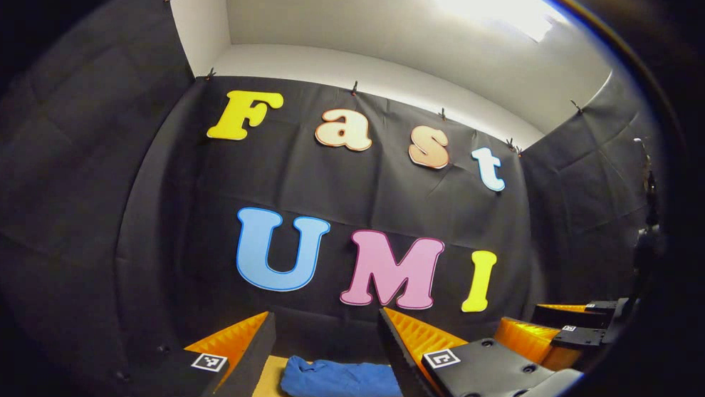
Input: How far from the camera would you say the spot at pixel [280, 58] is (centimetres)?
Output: About 112.5 centimetres.
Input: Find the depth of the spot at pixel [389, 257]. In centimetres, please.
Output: About 74.6 centimetres.
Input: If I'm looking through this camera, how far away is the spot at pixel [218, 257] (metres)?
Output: About 0.659 metres.
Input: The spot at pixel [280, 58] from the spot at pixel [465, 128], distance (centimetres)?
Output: About 116.3 centimetres.
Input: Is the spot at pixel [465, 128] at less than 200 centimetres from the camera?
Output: Yes.
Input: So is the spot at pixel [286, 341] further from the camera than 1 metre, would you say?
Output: No.
